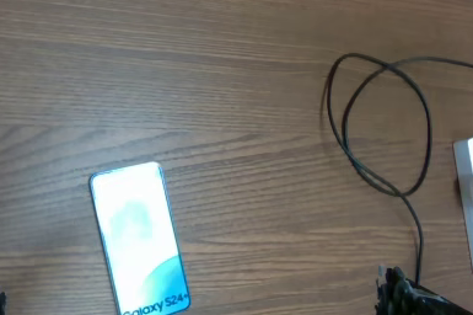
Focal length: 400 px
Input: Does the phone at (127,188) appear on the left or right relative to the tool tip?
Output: Going by the photo, left.
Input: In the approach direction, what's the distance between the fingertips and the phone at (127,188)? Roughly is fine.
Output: I'd say 28 cm.
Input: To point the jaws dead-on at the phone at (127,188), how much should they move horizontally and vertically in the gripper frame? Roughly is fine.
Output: Move the gripper 7 cm left and 14 cm down.
